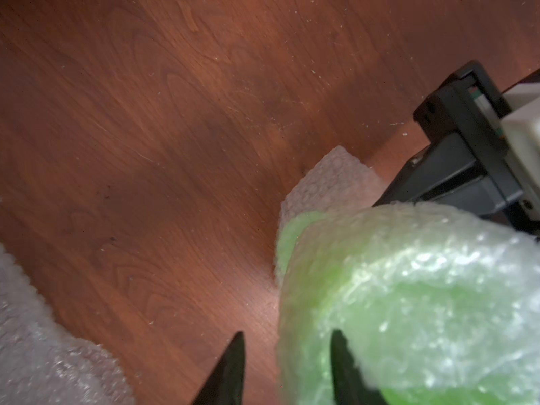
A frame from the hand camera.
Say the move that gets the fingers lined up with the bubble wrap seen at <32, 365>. 209 mm left; 101 mm down
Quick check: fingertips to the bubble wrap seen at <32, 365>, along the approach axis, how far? 47 mm
